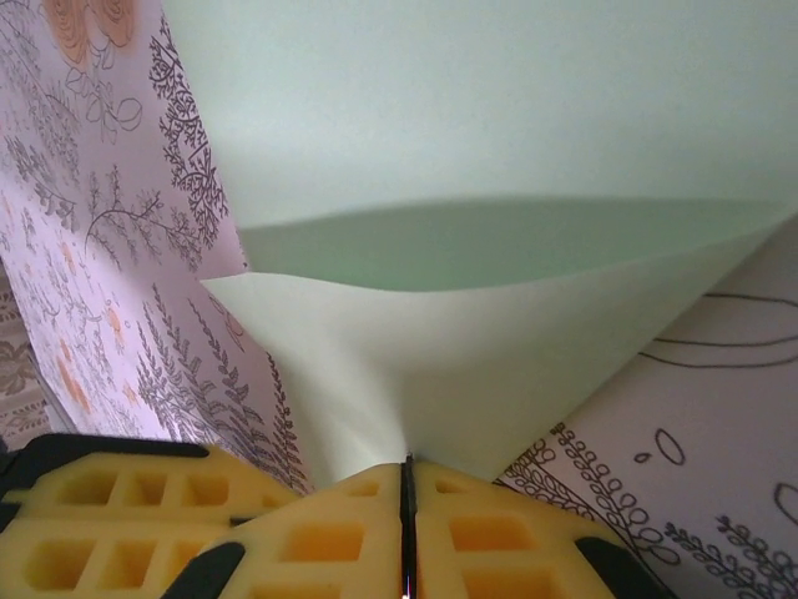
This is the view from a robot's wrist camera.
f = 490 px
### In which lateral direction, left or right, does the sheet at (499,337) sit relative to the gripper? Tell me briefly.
The sheet at (499,337) is positioned to the gripper's right.

